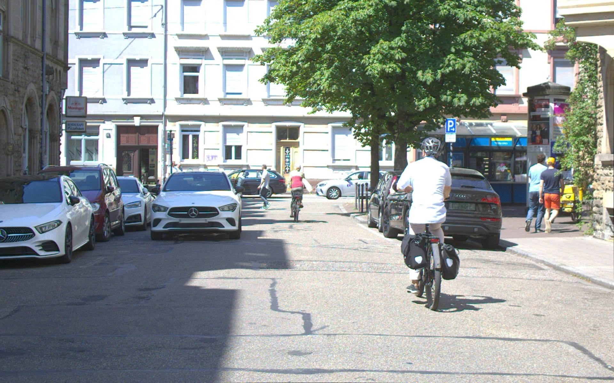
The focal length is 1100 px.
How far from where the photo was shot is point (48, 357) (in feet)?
28.5

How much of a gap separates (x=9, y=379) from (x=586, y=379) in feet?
13.7

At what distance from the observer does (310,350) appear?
8.93m

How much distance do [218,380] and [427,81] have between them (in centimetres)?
2947

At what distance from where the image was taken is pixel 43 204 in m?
17.6

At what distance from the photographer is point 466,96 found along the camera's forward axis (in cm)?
3135

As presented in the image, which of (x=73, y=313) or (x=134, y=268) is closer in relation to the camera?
(x=73, y=313)

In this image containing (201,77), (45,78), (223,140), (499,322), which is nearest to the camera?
(499,322)

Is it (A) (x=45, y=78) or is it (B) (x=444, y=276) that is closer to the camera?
(B) (x=444, y=276)

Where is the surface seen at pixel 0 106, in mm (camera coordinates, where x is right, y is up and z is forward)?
(-8603, 2289, 30941)

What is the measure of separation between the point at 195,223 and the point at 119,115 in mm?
39550

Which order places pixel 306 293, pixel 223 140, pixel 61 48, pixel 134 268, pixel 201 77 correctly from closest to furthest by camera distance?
pixel 306 293 → pixel 134 268 → pixel 61 48 → pixel 223 140 → pixel 201 77

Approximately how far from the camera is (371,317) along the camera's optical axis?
1090 centimetres

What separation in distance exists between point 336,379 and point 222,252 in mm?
10702

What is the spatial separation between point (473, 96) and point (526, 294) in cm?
1823

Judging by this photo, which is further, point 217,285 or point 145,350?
point 217,285

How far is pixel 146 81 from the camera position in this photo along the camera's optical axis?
198 feet

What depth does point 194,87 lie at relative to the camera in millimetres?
60636

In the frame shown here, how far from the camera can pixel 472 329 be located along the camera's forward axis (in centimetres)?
1028

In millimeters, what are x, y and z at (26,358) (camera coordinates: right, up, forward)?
(-2207, -1350, 8688)

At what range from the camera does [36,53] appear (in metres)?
35.2

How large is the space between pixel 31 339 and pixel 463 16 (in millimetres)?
24469

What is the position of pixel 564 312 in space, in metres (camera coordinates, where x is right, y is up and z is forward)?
(2.82, -1.35, 11.90)
